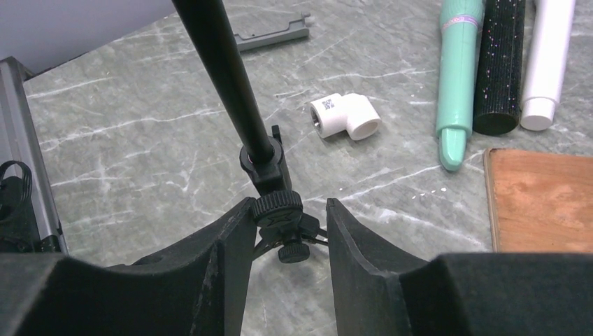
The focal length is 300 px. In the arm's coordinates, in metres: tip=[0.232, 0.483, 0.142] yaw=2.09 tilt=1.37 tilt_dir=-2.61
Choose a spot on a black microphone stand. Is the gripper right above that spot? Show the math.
Black microphone stand: pixel (224, 70)
Where the gripper would land: (290, 204)
Gap right in the picture ≈ -0.010 m
Gap up in the picture ≈ 0.013 m
Picture right, in the arm's axes = (cos(yaw), sin(yaw)) = (cos(2.09), sin(2.09)) = (-0.496, 0.868)
Picture up, in the arm's axes = (-sin(yaw), cos(yaw)) = (-0.868, -0.496)
Move = gap right × picture right + gap up × picture up = -0.010 × (-0.496, 0.868) + 0.013 × (-0.868, -0.496) = (-0.006, -0.015) m
Goal = tip + move = (0.232, 0.483) + (-0.006, -0.015) = (0.226, 0.468) m
Distance to move = √((-0.006)² + (-0.015)²) = 0.016 m
Lined up (within 0.02 m)? 0.016 < 0.02, so yes
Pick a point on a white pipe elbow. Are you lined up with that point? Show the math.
White pipe elbow: pixel (344, 115)
Where the gripper would land: (290, 204)
Gap right in the picture ≈ 0.038 m
Gap up in the picture ≈ 0.125 m
Picture right, in the arm's axes = (cos(yaw), sin(yaw)) = (cos(2.09), sin(2.09)) = (-0.496, 0.868)
Picture up, in the arm's axes = (-sin(yaw), cos(yaw)) = (-0.868, -0.496)
Move = gap right × picture right + gap up × picture up = 0.038 × (-0.496, 0.868) + 0.125 × (-0.868, -0.496) = (-0.127, -0.029) m
Goal = tip + move = (0.232, 0.483) + (-0.127, -0.029) = (0.105, 0.454) m
Distance to move = √((-0.127)² + (-0.029)²) = 0.130 m
Lined up (within 0.02 m)? 0.130 ≥ 0.02, so no
